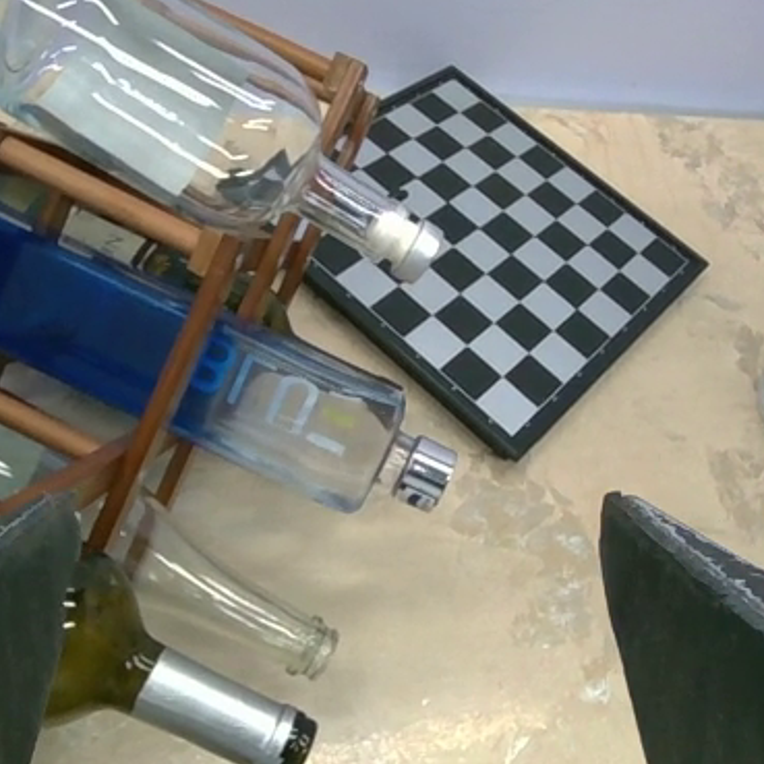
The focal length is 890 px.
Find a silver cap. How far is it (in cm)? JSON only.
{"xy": [429, 462], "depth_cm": 43.7}
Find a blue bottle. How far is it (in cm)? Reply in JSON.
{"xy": [284, 406], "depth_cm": 42.9}
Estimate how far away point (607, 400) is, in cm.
70.6
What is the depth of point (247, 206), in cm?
41.9
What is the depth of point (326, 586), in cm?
55.5
